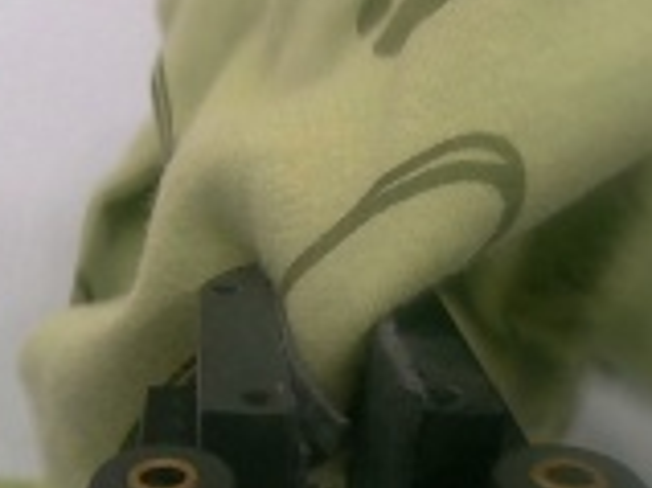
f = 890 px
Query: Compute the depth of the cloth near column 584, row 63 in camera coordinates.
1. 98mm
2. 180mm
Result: 1
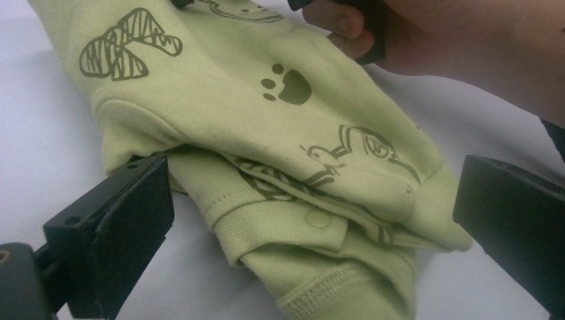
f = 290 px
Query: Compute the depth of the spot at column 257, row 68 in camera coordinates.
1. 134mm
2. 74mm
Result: 1
